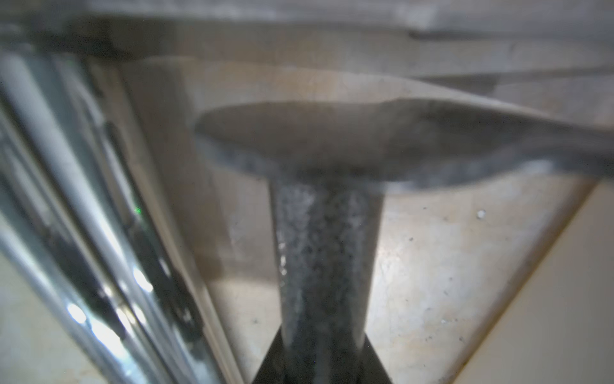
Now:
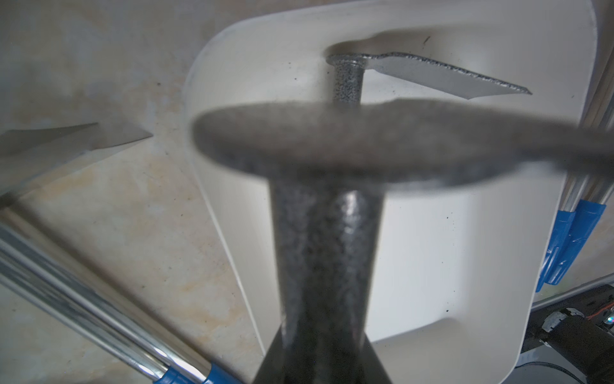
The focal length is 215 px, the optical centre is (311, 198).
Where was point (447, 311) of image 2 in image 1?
out of view
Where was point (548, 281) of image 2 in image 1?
out of view
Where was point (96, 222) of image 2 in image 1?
[264, 188]
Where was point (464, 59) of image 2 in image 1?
out of view
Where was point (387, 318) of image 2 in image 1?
out of view
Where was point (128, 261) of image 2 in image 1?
[264, 278]
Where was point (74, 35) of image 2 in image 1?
out of view
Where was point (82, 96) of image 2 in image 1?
out of view
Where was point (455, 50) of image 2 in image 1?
out of view
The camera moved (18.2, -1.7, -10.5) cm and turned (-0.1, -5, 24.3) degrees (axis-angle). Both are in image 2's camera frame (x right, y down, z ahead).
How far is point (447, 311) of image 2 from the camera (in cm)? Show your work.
In image 1: out of view, so can't triangulate
Depth: about 30.0 cm
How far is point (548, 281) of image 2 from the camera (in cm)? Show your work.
In image 1: out of view, so can't triangulate
Depth: about 28.1 cm
